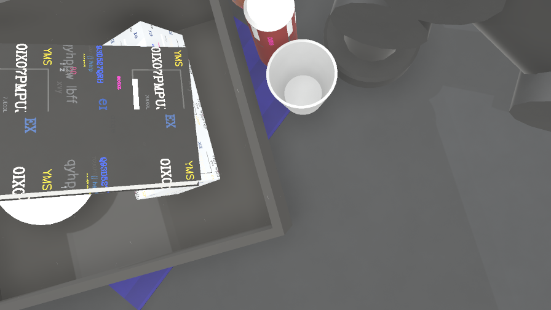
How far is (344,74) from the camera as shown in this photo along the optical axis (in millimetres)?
537

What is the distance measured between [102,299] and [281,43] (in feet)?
1.296

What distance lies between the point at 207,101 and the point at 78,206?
0.694 feet

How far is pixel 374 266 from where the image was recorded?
0.537 m

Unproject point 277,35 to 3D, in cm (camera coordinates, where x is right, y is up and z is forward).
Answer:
(0.2, 12.6, 45.7)

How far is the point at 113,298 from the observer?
55.9cm

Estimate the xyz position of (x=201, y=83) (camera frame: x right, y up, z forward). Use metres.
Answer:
(-0.098, 0.094, 0.576)

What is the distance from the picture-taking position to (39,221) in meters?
0.552

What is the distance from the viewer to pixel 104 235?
22.20 inches

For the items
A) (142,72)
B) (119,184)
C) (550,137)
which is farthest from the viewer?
(550,137)

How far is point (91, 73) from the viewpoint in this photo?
1.495ft

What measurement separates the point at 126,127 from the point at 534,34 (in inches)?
14.74

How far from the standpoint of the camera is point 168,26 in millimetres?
567

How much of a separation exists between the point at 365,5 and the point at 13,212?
0.496 meters

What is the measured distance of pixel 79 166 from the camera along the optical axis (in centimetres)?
42.1

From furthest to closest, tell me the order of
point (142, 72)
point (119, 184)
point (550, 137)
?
point (550, 137), point (142, 72), point (119, 184)

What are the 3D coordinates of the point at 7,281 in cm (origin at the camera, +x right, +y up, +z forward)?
(-35.1, -16.6, 56.8)

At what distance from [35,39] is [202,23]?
0.664ft

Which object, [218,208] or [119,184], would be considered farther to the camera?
[218,208]

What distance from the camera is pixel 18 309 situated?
39.3cm

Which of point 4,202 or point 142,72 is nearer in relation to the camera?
point 142,72

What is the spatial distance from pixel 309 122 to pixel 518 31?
0.279 meters
